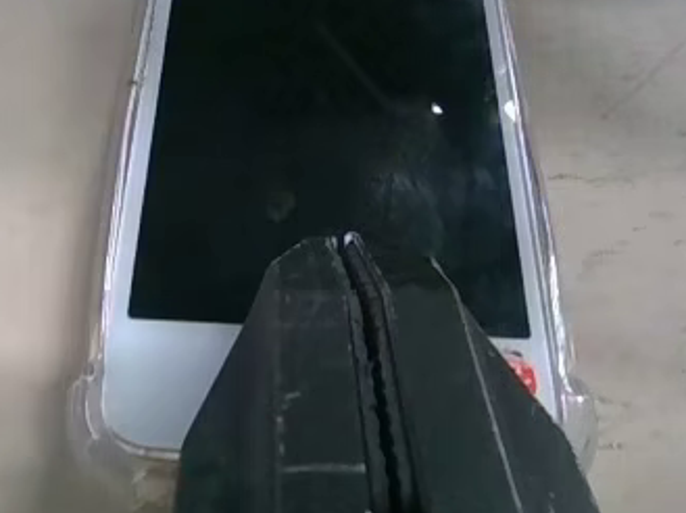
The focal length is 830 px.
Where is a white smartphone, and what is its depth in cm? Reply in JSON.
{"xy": [328, 65], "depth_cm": 12.8}
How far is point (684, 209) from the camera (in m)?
0.12
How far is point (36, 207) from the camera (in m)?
0.12
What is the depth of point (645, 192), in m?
0.13
